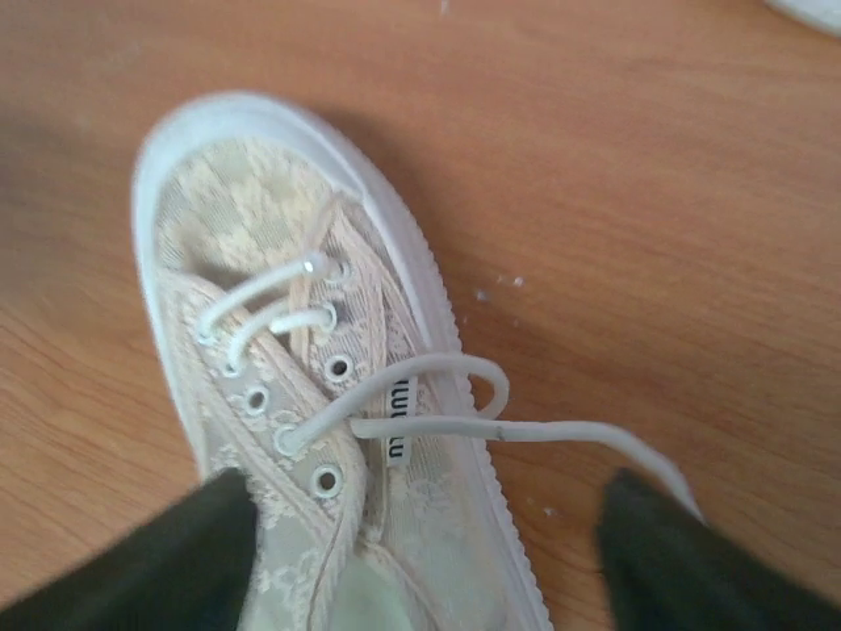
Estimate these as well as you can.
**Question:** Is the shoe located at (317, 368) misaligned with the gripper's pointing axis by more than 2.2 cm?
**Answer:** yes

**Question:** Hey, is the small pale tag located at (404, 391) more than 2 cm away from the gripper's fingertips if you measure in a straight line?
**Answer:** yes

